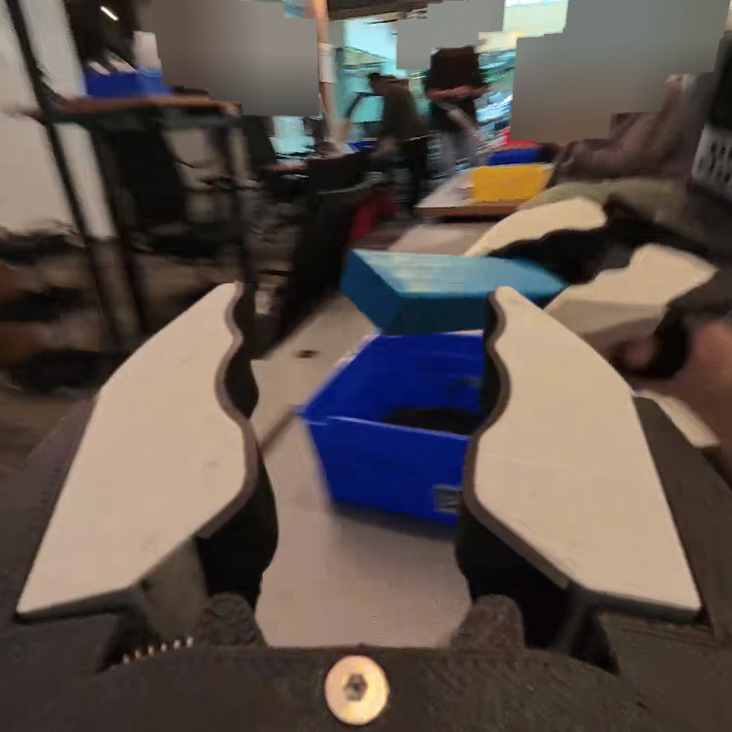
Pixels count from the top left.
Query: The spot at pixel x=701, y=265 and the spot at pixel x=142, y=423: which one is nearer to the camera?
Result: the spot at pixel x=142, y=423
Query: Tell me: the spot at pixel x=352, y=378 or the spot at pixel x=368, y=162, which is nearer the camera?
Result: the spot at pixel x=352, y=378
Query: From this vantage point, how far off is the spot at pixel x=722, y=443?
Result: 13.2 inches
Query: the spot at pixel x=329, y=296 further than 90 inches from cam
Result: no
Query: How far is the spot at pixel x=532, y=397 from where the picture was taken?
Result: 3.6 inches
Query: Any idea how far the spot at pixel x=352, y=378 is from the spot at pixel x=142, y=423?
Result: 19.5 inches
